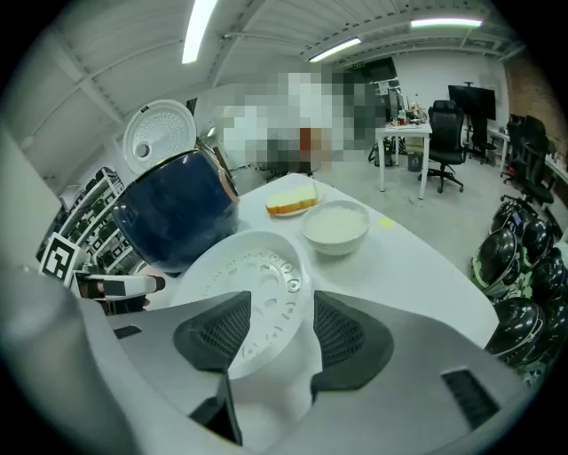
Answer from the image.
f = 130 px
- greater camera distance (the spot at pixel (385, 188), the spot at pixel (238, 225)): The spot at pixel (385, 188)
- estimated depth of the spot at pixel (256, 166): 3627mm
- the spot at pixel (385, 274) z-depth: 134mm
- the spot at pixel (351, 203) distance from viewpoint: 195mm
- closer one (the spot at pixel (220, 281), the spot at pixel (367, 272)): The spot at pixel (367, 272)
